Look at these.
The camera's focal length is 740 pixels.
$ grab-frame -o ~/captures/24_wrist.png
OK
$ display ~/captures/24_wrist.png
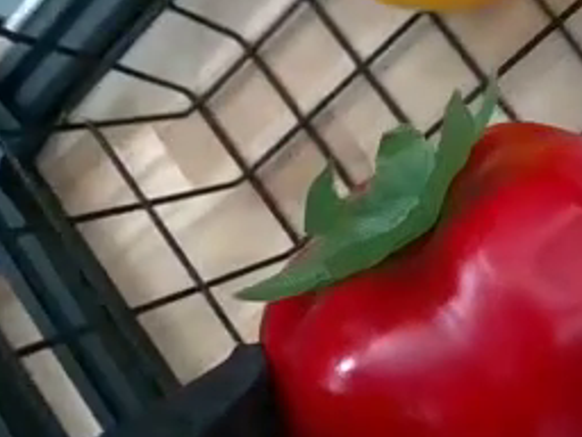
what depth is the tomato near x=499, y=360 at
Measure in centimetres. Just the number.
8.0
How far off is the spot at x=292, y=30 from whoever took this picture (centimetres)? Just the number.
23.0
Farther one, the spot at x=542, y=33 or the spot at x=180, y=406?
spot at x=542, y=33
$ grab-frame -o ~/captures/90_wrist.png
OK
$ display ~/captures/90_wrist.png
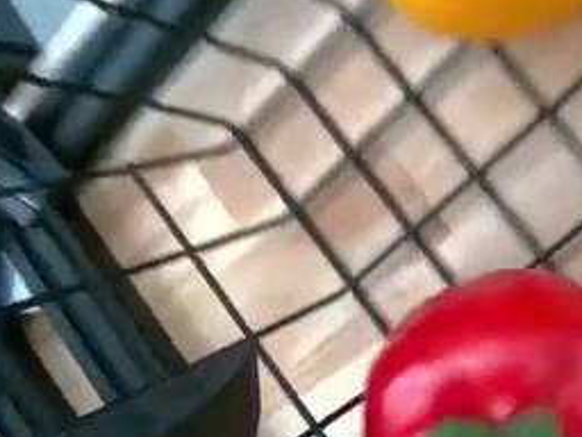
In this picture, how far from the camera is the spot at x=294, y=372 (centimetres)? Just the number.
23.1
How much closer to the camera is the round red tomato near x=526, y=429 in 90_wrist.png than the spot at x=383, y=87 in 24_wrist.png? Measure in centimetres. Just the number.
8.5
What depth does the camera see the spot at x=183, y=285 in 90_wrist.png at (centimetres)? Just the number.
25.0
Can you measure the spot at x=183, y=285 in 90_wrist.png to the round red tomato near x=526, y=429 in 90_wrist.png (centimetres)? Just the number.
14.3
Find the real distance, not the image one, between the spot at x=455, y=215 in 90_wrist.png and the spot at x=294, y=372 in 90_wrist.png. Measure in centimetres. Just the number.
7.3
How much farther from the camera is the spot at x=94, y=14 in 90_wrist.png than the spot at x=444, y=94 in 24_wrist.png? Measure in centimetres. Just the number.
3.3
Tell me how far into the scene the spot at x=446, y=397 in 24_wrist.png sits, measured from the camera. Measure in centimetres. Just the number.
8.2
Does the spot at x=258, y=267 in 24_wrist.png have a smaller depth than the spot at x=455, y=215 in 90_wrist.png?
No
